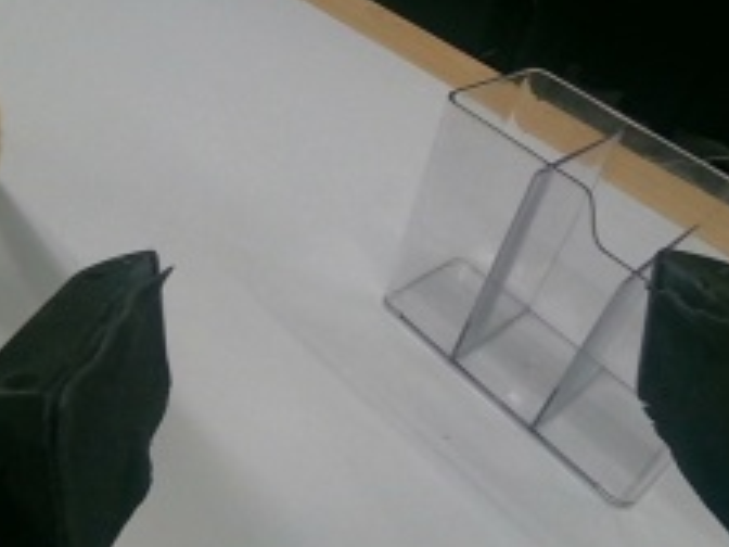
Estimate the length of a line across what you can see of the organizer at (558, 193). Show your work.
Real size ≈ 11.4 cm
Edge pixels: (473, 380), (676, 147)
Apparent size = √((676 - 473)² + (380 - 147)²) = 309 px
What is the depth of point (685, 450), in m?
0.09
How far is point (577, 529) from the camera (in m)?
0.24
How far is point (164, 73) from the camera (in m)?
0.42
